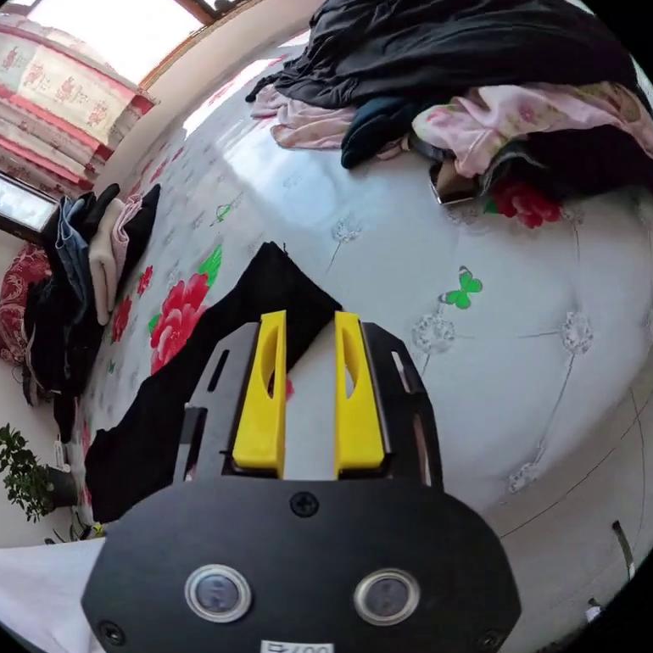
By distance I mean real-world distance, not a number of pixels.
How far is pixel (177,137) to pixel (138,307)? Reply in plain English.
From pixel (177,137) to pixel (138,307) it is 109.9 cm.
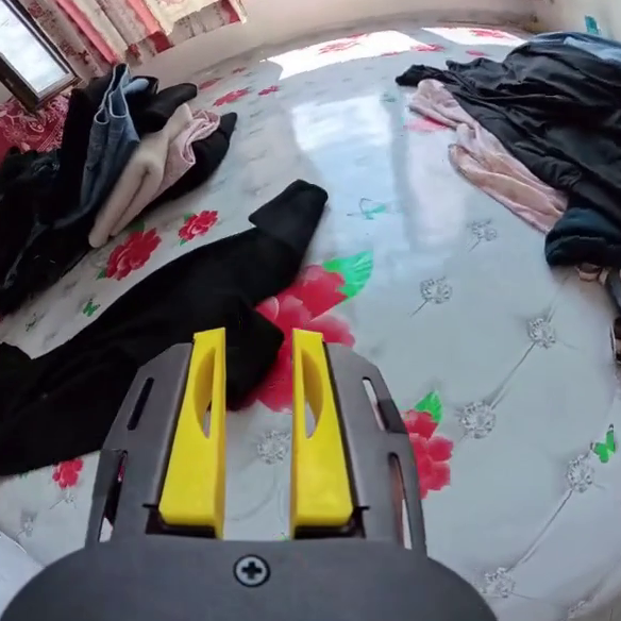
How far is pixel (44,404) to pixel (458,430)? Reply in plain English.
From pixel (44,404) to pixel (458,430) it is 54.6 cm.
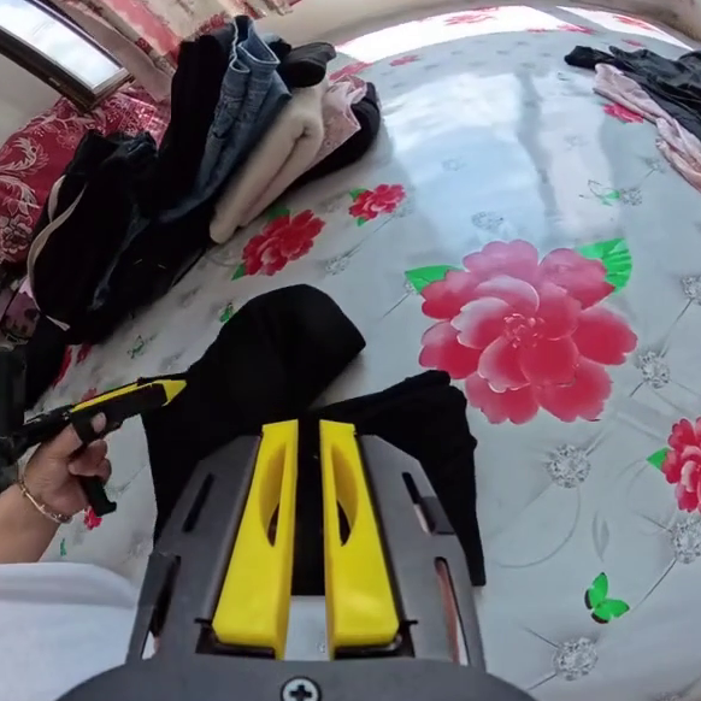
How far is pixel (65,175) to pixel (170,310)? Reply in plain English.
From pixel (65,175) to pixel (170,310) it is 31.9 cm.
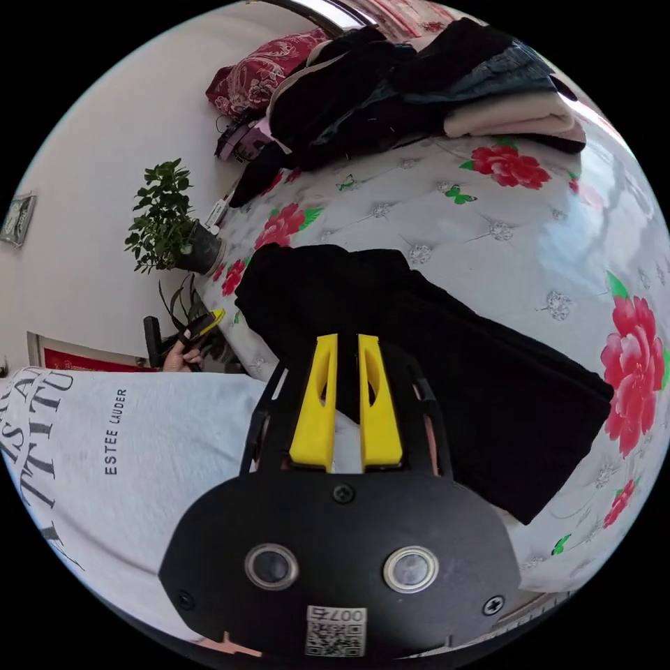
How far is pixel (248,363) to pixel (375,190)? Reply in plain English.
From pixel (248,363) to pixel (375,190) it is 44.7 cm.
